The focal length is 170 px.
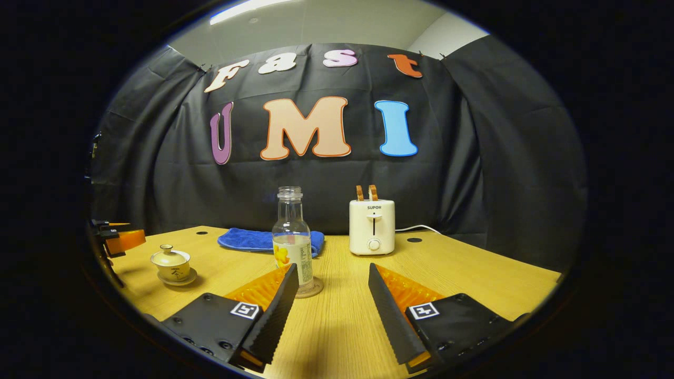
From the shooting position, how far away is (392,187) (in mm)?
609

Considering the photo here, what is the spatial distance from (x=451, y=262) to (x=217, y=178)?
954mm

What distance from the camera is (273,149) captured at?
62.7 centimetres

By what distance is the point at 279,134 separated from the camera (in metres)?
0.62

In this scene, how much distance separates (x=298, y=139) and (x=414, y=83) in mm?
645

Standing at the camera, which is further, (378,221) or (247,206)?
(247,206)

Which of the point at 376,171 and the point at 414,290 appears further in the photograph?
the point at 376,171

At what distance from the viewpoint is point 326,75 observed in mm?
605

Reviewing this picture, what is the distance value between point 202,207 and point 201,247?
403 mm

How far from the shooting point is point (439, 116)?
569 mm

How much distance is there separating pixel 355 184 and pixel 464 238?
1.703 feet

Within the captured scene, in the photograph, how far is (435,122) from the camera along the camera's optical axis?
22.59 inches

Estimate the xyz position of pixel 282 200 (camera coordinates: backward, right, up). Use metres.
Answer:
(-0.241, -0.083, -0.011)

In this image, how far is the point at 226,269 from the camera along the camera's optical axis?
0.28m

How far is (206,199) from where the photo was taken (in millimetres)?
664

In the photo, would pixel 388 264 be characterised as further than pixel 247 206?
No

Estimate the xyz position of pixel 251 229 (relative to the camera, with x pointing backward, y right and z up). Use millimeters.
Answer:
(-669, -392, -179)
